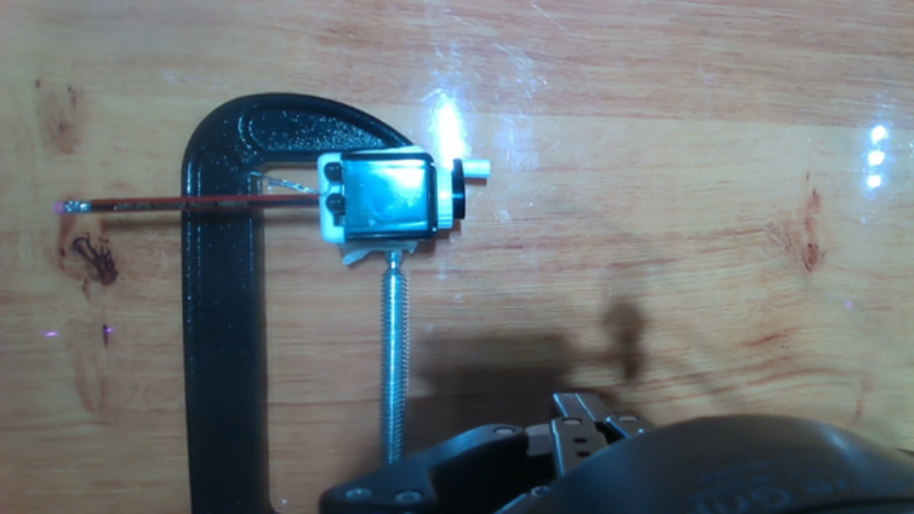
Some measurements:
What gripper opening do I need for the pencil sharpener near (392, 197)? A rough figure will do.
about 5 centimetres
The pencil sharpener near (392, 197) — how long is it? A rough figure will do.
about 8 centimetres
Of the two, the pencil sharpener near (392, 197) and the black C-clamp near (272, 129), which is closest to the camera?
the pencil sharpener
